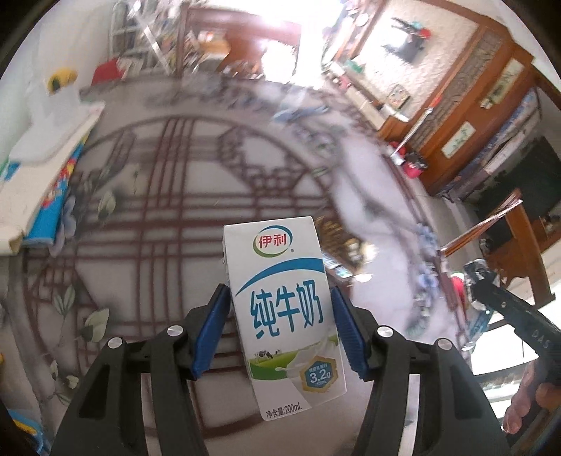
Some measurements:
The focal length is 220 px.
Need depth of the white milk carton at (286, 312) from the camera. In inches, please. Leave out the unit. 4.1
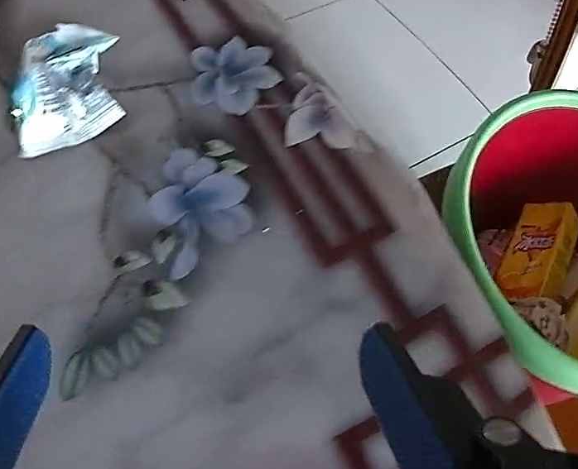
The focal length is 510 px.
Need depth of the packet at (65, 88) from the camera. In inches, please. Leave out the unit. 10.7
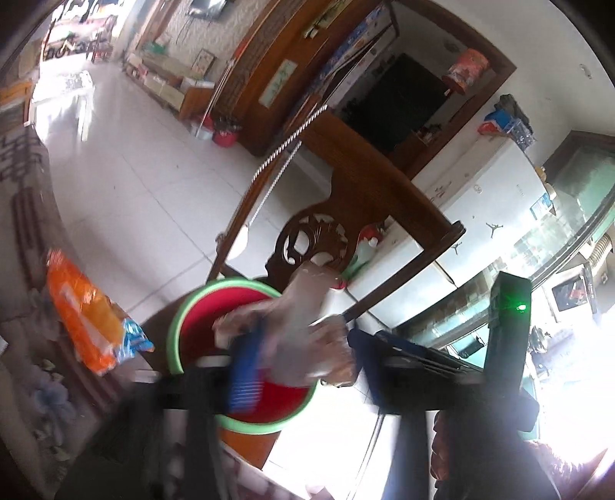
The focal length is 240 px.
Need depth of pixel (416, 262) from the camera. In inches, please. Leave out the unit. 18.0
